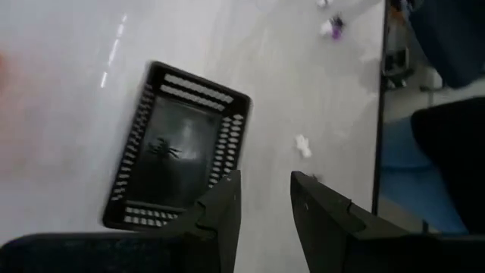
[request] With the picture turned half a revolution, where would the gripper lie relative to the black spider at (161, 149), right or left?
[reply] left
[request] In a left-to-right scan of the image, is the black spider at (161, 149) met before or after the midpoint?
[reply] before
